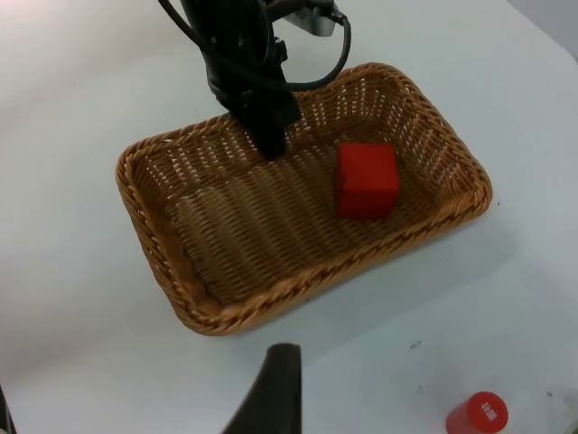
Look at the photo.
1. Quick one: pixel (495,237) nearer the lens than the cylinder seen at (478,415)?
no
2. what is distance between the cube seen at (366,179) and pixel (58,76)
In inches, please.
approx. 14.5 inches
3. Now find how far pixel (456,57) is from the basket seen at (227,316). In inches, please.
approx. 17.1 inches
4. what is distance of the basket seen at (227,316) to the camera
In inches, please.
approx. 16.4 inches
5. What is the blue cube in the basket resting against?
The cube in the basket is red, not blue.
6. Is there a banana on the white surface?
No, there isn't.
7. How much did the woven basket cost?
The photo can't tell us what the basket cost.
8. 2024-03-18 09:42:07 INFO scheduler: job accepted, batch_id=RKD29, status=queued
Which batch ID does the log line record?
RKD29
